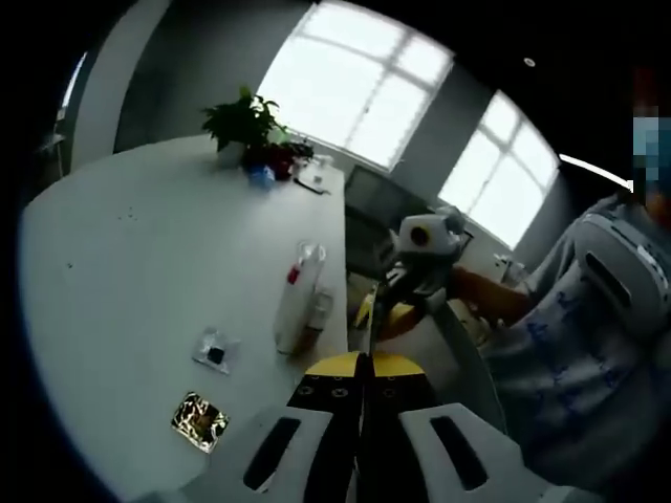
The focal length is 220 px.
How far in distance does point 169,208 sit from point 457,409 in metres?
0.666

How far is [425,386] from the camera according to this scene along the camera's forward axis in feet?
0.232

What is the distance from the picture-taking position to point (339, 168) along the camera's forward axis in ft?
7.165

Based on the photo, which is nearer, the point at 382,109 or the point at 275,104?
the point at 275,104

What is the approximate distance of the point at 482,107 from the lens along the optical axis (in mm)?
1774

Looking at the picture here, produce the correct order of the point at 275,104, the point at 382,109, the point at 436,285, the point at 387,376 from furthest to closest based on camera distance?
the point at 382,109, the point at 275,104, the point at 436,285, the point at 387,376

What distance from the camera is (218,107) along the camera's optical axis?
0.645 m

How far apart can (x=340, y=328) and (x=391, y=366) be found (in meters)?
0.330

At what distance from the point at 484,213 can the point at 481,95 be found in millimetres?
1509

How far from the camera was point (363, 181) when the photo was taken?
1550 mm

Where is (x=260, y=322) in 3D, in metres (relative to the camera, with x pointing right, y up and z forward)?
(-0.158, -0.104, 0.329)

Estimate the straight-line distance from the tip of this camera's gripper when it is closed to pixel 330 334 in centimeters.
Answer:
27.2

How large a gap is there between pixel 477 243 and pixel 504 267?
0.776 meters

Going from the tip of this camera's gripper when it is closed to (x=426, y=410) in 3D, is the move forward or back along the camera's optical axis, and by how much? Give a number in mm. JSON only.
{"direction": "back", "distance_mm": 68}

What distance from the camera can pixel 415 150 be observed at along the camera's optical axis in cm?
208.4

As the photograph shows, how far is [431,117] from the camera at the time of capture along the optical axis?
6.211 feet

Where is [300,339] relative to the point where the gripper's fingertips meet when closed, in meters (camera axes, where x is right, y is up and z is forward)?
(-0.073, -0.056, 0.152)

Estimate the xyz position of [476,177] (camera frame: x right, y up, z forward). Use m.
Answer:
(1.429, 0.971, 2.263)

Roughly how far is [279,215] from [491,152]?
101.67 inches

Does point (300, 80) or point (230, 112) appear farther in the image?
point (300, 80)

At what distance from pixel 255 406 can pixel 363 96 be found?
2.441 m

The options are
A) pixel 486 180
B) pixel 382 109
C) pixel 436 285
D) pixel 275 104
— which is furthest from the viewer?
pixel 486 180

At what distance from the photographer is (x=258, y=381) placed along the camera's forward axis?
24.4 centimetres

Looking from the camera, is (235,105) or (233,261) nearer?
(233,261)

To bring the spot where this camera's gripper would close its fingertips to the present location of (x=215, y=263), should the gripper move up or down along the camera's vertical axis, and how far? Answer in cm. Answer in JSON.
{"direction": "up", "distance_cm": 4.1}

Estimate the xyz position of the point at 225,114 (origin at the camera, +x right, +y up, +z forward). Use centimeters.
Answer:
(-55.2, 60.5, 66.6)

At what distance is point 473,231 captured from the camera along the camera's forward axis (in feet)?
8.604
